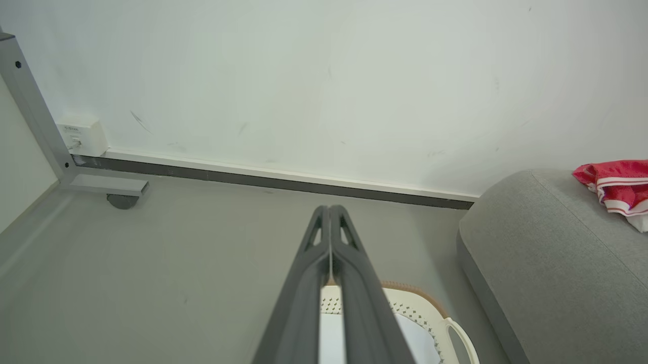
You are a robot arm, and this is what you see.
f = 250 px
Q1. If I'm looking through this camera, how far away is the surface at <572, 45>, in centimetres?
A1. 56.9 centimetres.

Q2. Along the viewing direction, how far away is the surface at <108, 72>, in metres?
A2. 0.560 metres.

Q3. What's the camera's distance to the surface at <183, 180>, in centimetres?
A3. 75.7 centimetres.

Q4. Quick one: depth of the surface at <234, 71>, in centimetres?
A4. 57.9 centimetres.

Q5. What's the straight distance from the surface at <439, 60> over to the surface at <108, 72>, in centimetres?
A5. 79.1 centimetres.

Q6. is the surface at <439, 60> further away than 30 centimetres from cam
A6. Yes.

